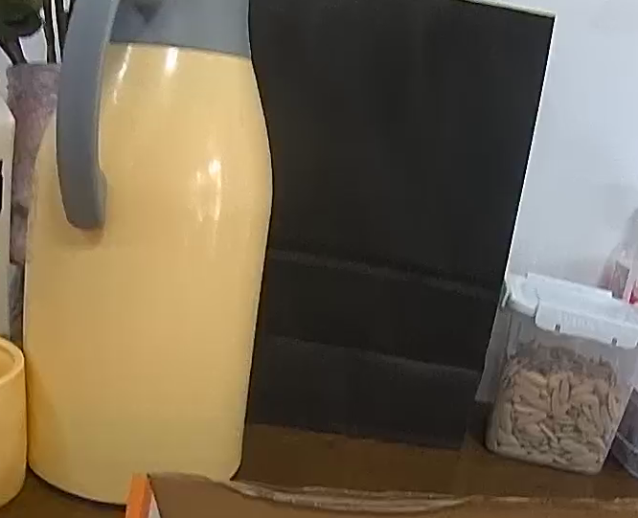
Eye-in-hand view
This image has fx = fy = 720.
[request] Need depth of point 215,313 from the camera.
[reply] 380 millimeters.
[request] Under 990 millimeters from the camera, point 336,281? True or false?
[reply] True.
[request] Find the distance between point 402,105 and the camera.
[reply] 484 millimeters.
